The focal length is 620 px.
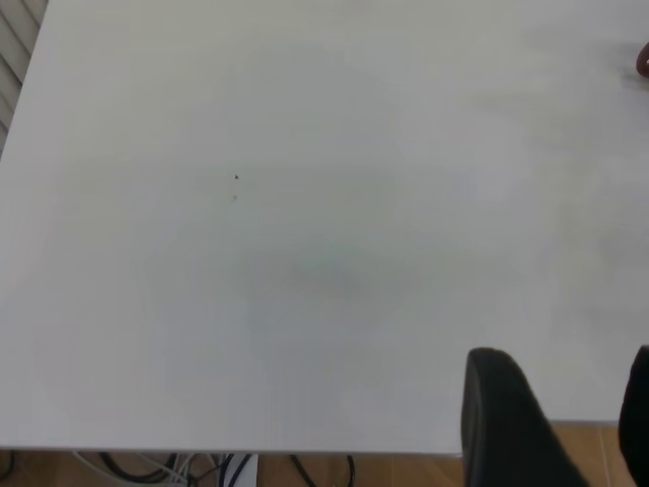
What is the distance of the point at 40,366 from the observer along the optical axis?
0.479 m

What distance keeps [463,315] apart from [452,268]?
0.041 metres

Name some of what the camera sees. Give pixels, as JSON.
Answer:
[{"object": "cup", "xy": [643, 63]}]

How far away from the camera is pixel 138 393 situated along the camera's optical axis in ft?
1.533

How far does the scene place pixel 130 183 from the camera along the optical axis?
55.3 cm

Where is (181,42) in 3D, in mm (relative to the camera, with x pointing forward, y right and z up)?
(628, -151, 210)

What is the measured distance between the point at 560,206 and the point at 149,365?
358 mm

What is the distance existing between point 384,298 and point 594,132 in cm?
25.1

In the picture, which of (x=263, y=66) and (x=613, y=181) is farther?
(x=263, y=66)

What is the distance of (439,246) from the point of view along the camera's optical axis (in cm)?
51.4

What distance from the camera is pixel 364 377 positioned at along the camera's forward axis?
1.529 feet

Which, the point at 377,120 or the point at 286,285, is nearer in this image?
the point at 286,285

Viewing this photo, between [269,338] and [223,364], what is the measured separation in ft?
0.130

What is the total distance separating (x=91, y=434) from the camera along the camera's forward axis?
1.492 ft

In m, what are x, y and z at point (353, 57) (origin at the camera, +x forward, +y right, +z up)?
(0.613, 0.022, 0.190)

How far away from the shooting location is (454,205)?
531 millimetres

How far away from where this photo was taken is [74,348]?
485mm

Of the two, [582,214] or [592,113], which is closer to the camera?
[582,214]
